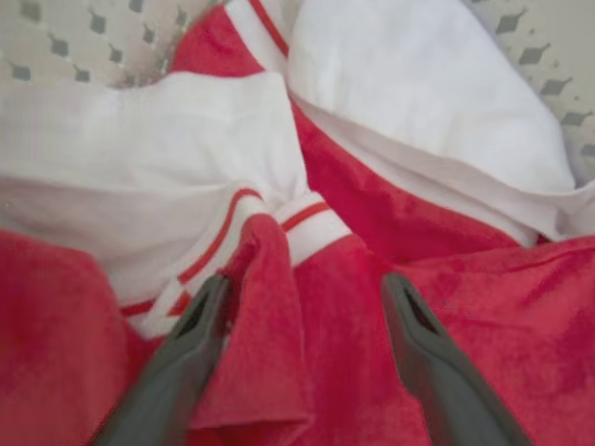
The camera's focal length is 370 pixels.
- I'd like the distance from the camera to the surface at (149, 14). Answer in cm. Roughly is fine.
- 14 cm
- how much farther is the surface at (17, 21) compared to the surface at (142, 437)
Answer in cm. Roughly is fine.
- 5 cm
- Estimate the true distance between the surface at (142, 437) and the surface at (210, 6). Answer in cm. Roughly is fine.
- 15 cm
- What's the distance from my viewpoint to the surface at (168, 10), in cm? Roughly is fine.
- 14 cm
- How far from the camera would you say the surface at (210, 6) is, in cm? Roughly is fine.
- 15 cm
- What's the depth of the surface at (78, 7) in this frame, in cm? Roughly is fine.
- 12 cm
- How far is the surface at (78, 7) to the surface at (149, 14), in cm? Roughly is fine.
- 3 cm
